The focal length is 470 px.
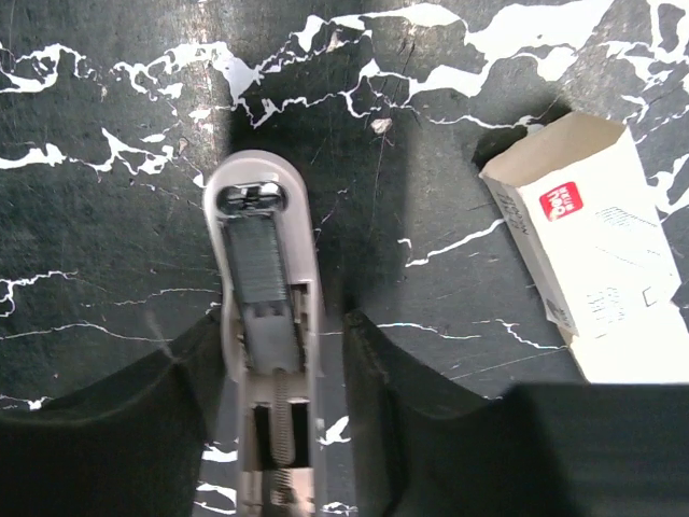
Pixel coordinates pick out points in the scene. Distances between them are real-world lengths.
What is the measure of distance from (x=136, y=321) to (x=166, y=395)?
3.27 inches

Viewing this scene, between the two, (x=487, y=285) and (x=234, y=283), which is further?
(x=487, y=285)

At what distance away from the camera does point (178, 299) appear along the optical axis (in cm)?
14.8

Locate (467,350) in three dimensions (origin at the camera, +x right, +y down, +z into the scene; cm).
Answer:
(4.1, 3.1, 16.1)

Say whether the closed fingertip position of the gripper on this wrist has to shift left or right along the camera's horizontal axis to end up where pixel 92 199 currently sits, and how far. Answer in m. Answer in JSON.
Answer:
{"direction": "left", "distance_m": 0.054}

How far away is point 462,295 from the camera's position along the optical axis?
149mm

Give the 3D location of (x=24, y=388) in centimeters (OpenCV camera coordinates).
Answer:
(-12.3, 5.0, 16.7)

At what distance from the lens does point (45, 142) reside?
121 millimetres

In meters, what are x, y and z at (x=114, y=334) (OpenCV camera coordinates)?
(-0.080, 0.026, 0.155)

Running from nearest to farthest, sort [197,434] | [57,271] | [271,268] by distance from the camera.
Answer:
1. [197,434]
2. [271,268]
3. [57,271]

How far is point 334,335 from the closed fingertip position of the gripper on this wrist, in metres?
0.02

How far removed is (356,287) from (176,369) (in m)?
0.07

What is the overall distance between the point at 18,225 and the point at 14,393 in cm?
7.7

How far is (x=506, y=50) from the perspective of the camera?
11.4 cm

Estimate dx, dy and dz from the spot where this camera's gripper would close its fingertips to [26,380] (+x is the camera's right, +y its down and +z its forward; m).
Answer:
(-0.100, 0.027, 0.017)

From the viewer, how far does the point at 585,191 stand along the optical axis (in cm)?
10.9

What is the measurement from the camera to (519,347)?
0.527 feet

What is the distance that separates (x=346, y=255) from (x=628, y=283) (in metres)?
0.07

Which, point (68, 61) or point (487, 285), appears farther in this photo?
point (487, 285)

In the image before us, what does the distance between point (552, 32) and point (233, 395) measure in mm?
149

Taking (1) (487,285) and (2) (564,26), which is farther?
(1) (487,285)

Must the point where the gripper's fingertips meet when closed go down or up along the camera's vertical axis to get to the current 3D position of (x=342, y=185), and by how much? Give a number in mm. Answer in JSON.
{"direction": "up", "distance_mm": 39}

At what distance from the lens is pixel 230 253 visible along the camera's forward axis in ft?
0.39

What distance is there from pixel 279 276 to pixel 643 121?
100 millimetres

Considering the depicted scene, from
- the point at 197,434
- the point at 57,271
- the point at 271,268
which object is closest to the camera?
the point at 197,434

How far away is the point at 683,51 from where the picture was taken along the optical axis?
0.12m

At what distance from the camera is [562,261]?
119 mm
